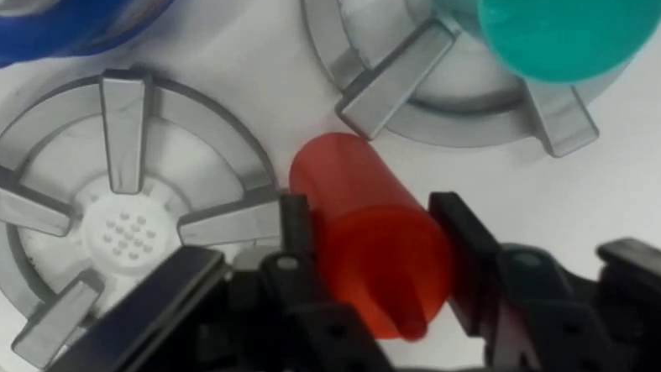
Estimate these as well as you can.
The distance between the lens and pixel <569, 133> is 23.8 cm.
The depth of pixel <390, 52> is 24.5 cm.
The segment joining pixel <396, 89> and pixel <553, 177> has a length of 8.9 cm.
